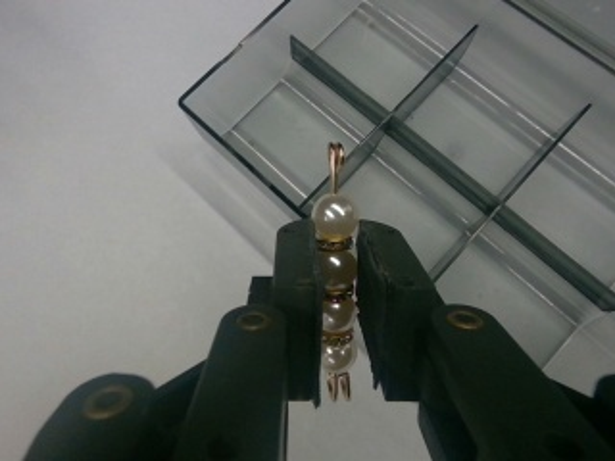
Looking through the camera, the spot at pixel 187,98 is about 6.5 in away.
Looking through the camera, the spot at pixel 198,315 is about 7.5 in away.
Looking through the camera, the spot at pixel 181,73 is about 8.6 in away.
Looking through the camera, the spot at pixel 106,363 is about 7.4 in away.
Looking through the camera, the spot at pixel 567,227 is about 7.3 in away.
